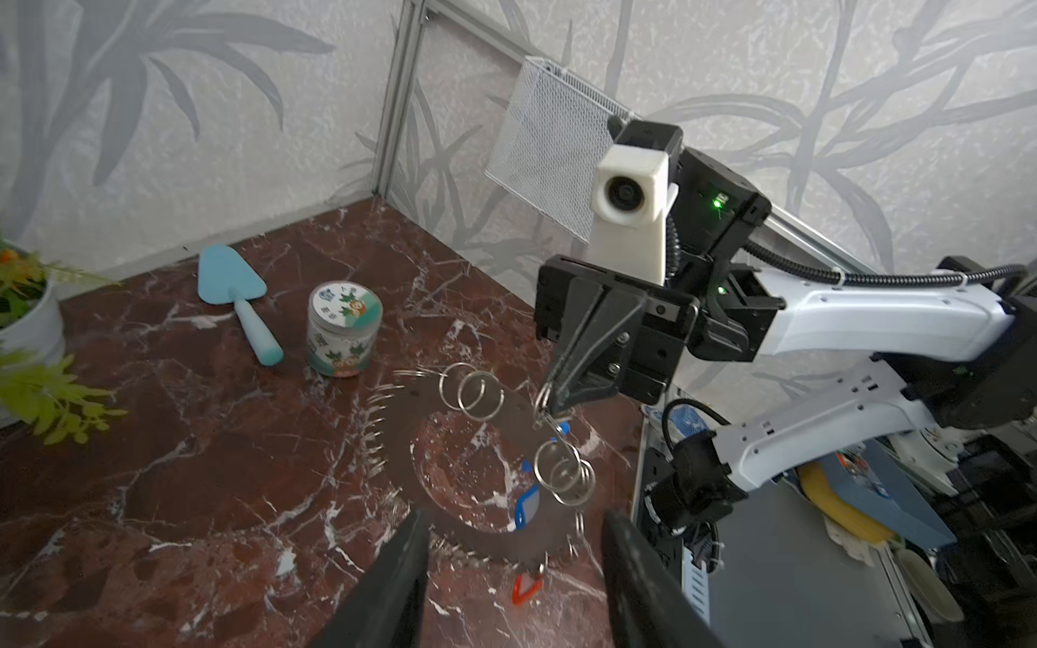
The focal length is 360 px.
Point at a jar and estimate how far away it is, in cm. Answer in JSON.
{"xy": [343, 304], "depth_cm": 45.0}
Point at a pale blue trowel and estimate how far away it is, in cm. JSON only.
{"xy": [228, 279], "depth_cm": 48.8}
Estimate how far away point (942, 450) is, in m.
1.04
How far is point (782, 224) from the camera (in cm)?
58.9
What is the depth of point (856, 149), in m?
0.53
